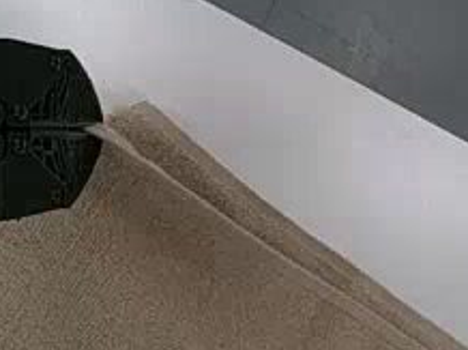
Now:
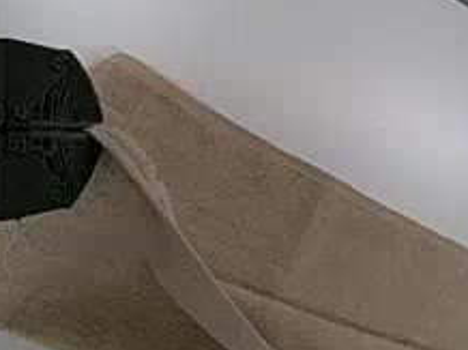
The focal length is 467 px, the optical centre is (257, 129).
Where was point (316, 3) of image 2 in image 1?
[233, 142]
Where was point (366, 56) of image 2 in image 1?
[298, 212]
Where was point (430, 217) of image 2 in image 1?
out of view
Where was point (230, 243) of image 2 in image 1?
out of view
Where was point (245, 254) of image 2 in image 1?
out of view
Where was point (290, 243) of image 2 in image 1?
out of view
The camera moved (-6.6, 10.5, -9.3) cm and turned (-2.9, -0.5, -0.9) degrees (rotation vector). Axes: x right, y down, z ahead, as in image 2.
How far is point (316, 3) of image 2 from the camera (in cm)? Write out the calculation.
Same point in image 1: (233, 142)
Lens distortion: small
Without the rotation = (233, 142) rotated by (2.9, 0.5, 0.9) degrees = (237, 118)
Parallax in y = 118 - 3 = 115 px
Pixels from centre = 118 - 129 = -11 px
Depth = (focal length * move down - pixels from centre * move ahead) / parallax = (467 * 10.5 - (-11) * (-9.3)) / 115 = (4903.5 - 102.3) / 115 = 4801.2 / 115 = 41.7 cm
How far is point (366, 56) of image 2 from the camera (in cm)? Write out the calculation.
Same point in image 1: (298, 212)
Lens distortion: small
Without the rotation = (298, 212) rotated by (2.9, 0.5, 0.9) degrees = (301, 189)
Parallax in y = 189 - 56 = 133 px
Pixels from centre = 189 - 129 = 60 px
Depth = (focal length * move down - pixels from centre * move ahead) / parallax = (467 * 10.5 - 60 * (-9.3)) / 133 = (4903.5 - (-558)) / 133 = 5461.5 / 133 = 41.1 cm
